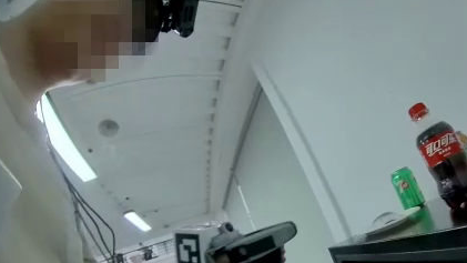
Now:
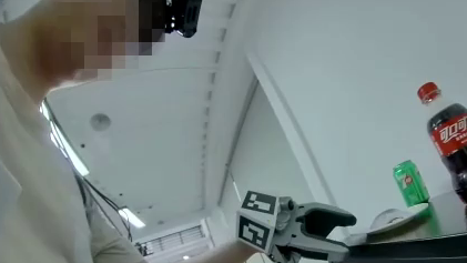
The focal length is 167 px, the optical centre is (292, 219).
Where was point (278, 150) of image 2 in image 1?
[283, 155]
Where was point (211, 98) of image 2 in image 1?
[216, 105]
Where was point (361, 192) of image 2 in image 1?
[362, 196]
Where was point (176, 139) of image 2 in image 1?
[182, 144]
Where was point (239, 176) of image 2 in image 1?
[243, 181]
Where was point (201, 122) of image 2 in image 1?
[206, 128]
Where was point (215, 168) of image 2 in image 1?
[220, 172]
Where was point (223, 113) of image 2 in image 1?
[228, 119]
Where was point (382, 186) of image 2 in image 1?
[382, 191]
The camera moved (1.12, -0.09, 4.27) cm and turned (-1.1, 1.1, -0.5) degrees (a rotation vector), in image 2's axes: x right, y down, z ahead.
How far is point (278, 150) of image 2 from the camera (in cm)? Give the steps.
In image 1: (283, 155)
Lens distortion: small
Corrected for the turn = (283, 155) rotated by (1.1, -1.1, 0.5) degrees = (280, 151)
Disparity in x = 280 − 278 = 2 px, too small to triangulate
Estimated depth ≈ 133.5 cm
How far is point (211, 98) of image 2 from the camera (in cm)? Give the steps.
In image 1: (216, 105)
Lens distortion: too large to triangulate
Estimated depth ≈ 158.5 cm
